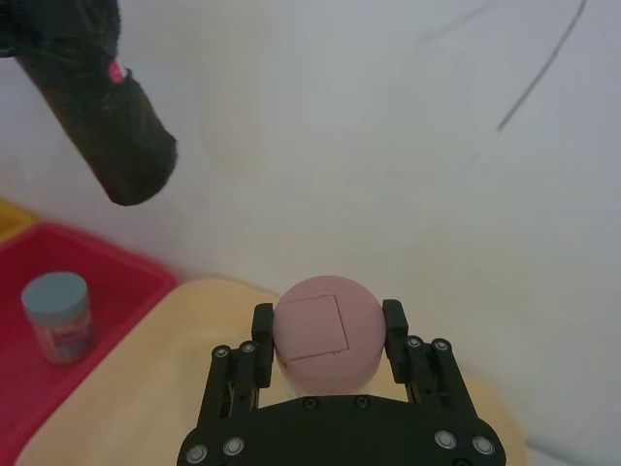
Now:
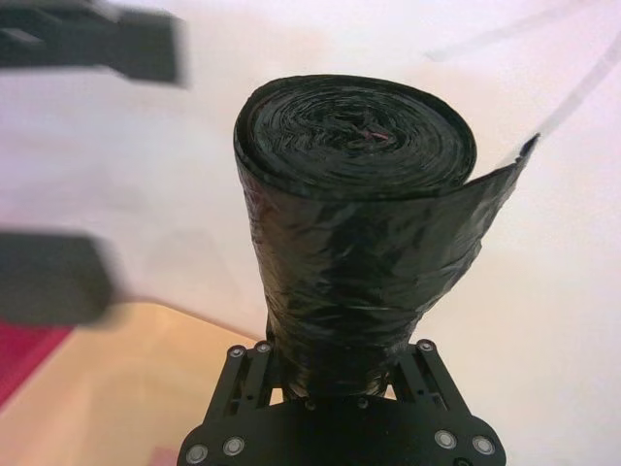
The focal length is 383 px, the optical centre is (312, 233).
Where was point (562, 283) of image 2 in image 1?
[581, 227]
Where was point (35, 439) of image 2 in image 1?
[142, 384]
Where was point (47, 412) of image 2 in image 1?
[149, 364]
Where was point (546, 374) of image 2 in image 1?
[586, 323]
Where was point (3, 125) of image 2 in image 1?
hidden
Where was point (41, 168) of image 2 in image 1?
hidden
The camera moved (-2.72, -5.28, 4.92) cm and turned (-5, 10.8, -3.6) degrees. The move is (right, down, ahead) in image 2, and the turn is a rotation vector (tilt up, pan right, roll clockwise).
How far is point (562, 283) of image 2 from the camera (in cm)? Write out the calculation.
Same point in image 1: (581, 227)
Lens distortion: small
With the camera's turn undone = (581, 227) rotated by (5, -10.8, 3.6) degrees = (486, 209)
Shift in x = 486 − 562 = -76 px
Pixels from centre = 486 − 312 = 174 px
Depth = (focal length × move right − pixels from centre × move ahead) ÷ shift = (383 × (-2.72) − 174 × 4.92) ÷ (-76) = (-1041.76 − 856.08) ÷ (-76) = -1897.84 ÷ (-76) = 25.0 cm
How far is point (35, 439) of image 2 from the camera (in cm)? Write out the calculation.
Same point in image 1: (142, 384)
Lens distortion: small
With the camera's turn undone = (142, 384) rotated by (5, -10.8, 3.6) degrees = (44, 347)
Shift in y = 347 − 439 = -92 px
Pixels from centre = 347 − 233 = 114 px
Depth = (focal length × move down − pixels from centre × move ahead) ÷ shift = (383 × (-5.28) − 114 × 4.92) ÷ (-92) = (-2022.24 − 560.88) ÷ (-92) = -2583.12 ÷ (-92) = 28.1 cm
